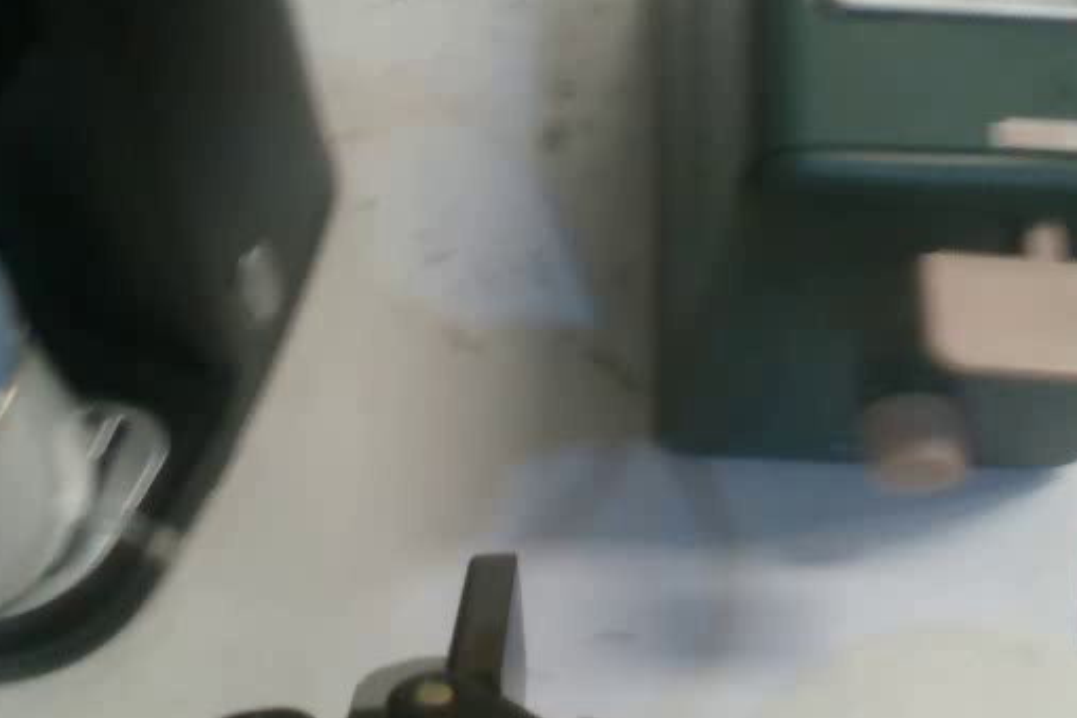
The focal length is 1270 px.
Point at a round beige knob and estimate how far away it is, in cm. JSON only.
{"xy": [913, 431], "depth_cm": 34.4}
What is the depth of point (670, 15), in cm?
42.2
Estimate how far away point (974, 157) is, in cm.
26.3
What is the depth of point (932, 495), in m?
0.40
